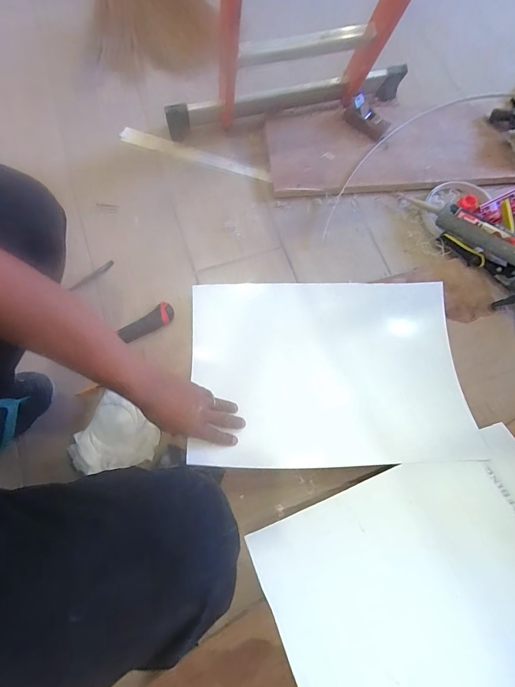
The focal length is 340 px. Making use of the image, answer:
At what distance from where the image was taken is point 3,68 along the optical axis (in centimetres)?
79.9

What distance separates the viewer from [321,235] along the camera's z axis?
74.2cm

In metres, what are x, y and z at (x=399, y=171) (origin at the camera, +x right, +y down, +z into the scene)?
(0.334, -0.405, 0.787)

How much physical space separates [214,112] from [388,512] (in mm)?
870

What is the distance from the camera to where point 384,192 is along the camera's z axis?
0.780 meters

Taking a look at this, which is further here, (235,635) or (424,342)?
(424,342)

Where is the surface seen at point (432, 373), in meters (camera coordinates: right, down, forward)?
(0.332, 0.058, 0.636)

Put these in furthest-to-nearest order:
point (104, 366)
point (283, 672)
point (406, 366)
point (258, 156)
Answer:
1. point (258, 156)
2. point (406, 366)
3. point (283, 672)
4. point (104, 366)

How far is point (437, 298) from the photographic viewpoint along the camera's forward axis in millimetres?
689

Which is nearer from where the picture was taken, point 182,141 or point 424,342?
point 424,342

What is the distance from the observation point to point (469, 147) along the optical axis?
31.78 inches

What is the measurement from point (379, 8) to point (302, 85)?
0.183 metres

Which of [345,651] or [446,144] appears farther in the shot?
[446,144]

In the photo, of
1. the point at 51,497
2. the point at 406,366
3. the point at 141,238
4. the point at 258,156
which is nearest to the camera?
the point at 51,497

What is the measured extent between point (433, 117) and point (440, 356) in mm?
604

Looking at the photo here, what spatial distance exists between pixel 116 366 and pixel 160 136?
0.654 m

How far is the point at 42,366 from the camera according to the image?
62.6 centimetres

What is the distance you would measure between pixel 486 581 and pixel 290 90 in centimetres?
97.8

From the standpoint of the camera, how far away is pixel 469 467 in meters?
0.561

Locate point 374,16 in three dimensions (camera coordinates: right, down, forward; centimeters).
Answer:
(22.1, -61.4, 62.9)

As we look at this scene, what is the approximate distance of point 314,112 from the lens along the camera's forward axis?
2.698 ft

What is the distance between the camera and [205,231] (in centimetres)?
72.8

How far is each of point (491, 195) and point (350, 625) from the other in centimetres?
89.5
